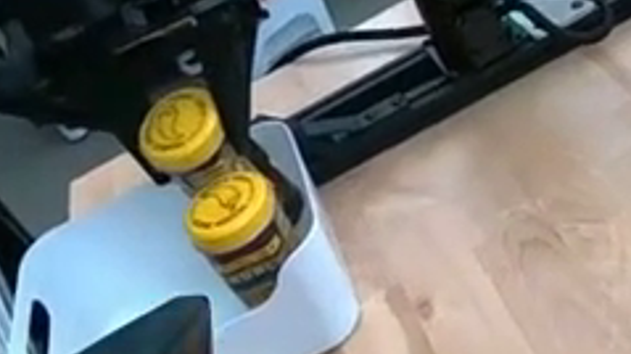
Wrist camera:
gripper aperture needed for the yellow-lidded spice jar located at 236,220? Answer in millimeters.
Somewhere near 58 mm.

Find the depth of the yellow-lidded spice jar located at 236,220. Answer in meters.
0.445 m from the camera.

